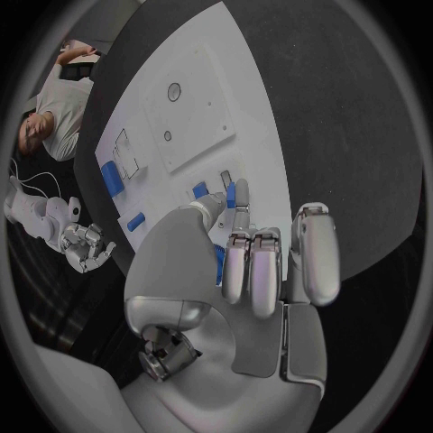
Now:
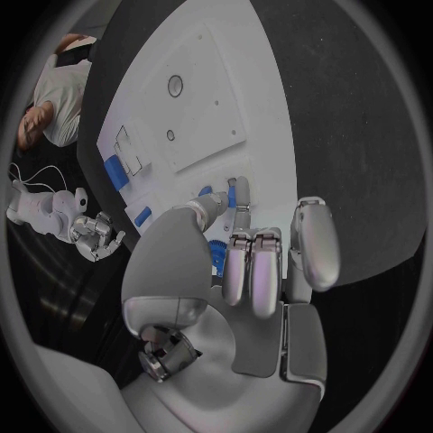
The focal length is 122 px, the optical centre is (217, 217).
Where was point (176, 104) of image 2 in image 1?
[174, 107]
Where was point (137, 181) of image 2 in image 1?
[132, 188]
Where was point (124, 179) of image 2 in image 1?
[120, 185]
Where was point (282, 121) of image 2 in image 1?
[266, 115]
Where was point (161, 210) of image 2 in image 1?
[154, 216]
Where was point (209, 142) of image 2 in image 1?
[203, 139]
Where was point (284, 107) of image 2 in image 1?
[267, 104]
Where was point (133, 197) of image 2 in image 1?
[127, 205]
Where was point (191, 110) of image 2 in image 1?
[187, 112]
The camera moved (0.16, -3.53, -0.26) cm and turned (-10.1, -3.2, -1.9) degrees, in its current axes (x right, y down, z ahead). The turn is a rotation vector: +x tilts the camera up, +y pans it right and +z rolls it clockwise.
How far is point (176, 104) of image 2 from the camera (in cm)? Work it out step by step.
Same point in image 1: (174, 107)
Lens distortion: too large to triangulate
Estimated depth: about 11.6 cm
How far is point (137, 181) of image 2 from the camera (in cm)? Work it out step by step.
Same point in image 1: (132, 188)
Lens distortion: too large to triangulate
Estimated depth: about 22.2 cm
